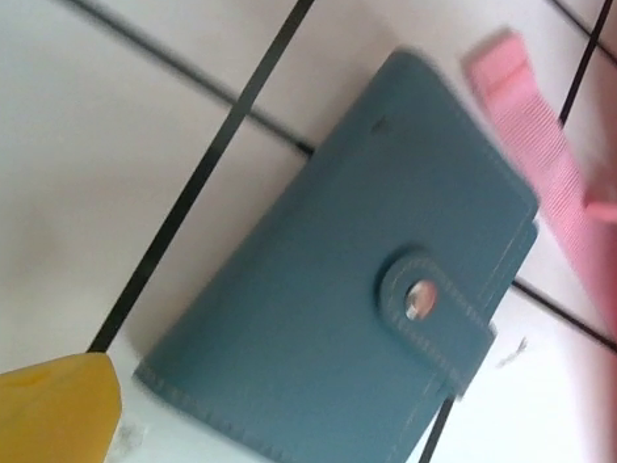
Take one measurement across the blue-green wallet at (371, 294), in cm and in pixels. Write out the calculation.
True span ≈ 10.4 cm
Endpoints: (248, 446), (494, 144)
Span in the image = √((494 - 248)² + (446 - 144)²) = 390 px
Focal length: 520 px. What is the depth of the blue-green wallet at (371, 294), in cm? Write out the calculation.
Depth = focal length × true span / span in the image = 520 × 10.4 / 390 = 13.9 cm
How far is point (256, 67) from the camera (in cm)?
13.8
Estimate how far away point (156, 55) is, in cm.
12.7
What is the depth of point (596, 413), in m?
0.192
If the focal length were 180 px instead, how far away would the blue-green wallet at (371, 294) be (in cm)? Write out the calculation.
Depth = focal length × true span / span in the image = 180 × 10.4 / 390 = 4.8 cm
